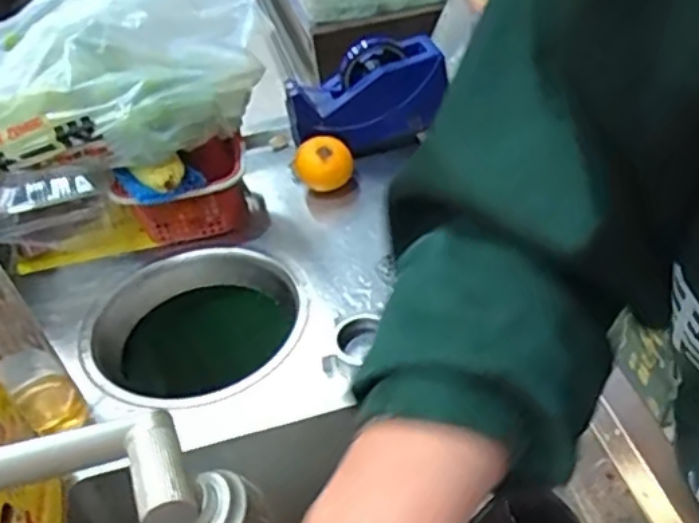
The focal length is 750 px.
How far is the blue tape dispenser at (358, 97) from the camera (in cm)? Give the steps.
Edges: (285, 87), (446, 87)
Physical span ≈ 20.1 cm
Span in the image = 446 - 285 = 161 px
Depth = focal length × physical span / span in the image = 750 × 20.1 / 161 = 93.6 cm
